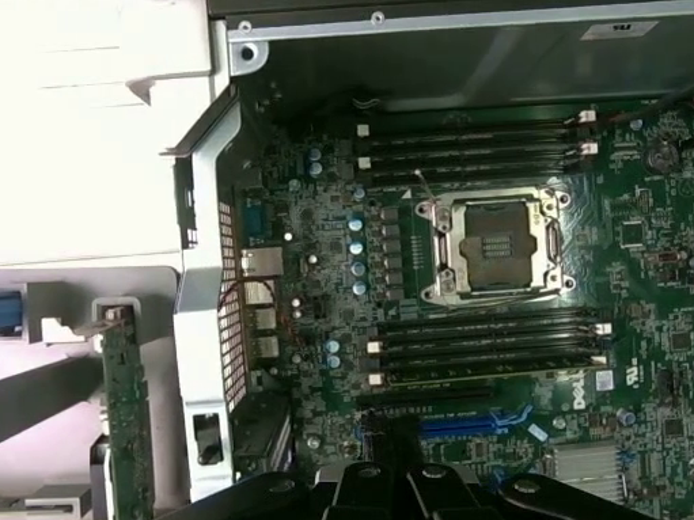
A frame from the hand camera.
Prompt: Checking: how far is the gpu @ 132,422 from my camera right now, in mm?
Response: 314 millimetres

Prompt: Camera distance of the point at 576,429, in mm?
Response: 345 millimetres

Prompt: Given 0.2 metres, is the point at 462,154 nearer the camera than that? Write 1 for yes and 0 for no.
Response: 0

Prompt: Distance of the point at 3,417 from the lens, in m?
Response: 0.265 metres

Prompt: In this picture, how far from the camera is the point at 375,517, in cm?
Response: 8.6 centimetres

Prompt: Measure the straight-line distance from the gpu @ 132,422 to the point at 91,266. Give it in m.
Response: 0.116 metres

